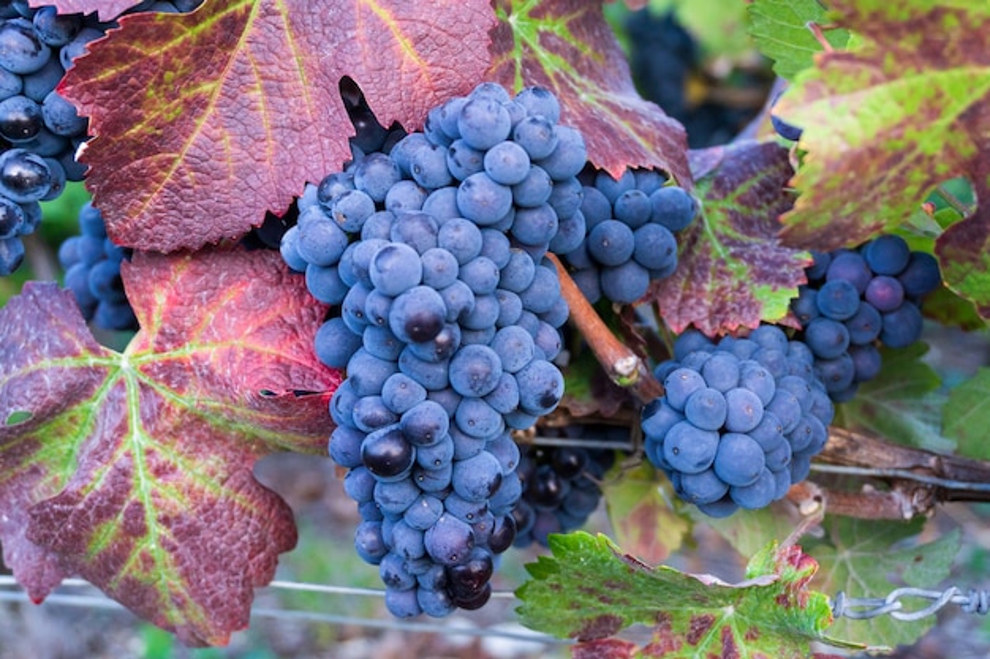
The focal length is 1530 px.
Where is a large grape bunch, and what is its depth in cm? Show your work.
Position in the image: (443, 331)
Opposite edges: (419, 610), (462, 98)
Apparent size = √((462 - 419)² + (610 - 98)²) = 514 px
Physical size ≈ 15.5 cm
Depth = focal length × physical size / apparent size = 1530 × 15.5 / 514 = 46.1 cm
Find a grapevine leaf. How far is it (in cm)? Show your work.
Position in the image: (734, 244)
Opposite edges: (715, 332), (756, 143)
Apparent size = √((756 - 715)² + (332 - 143)²) = 193 px
Physical size ≈ 7.0 cm
Depth = focal length × physical size / apparent size = 1530 × 7.0 / 193 = 55.5 cm
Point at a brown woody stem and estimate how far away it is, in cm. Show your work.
Position in the image: (606, 343)
Opposite edges: (547, 255), (650, 400)
Apparent size = √((650 - 547)² + (400 - 255)²) = 178 px
Physical size ≈ 6.1 cm
Depth = focal length × physical size / apparent size = 1530 × 6.1 / 178 = 52.4 cm
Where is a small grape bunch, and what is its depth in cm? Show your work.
Position in the image: (737, 419)
Opposite edges: (674, 490), (805, 346)
Apparent size = √((805 - 674)² + (490 - 346)²) = 195 px
Physical size ≈ 6.5 cm
Depth = focal length × physical size / apparent size = 1530 × 6.5 / 195 = 51.0 cm
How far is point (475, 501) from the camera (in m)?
0.465
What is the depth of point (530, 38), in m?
0.527
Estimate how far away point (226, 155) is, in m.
0.491
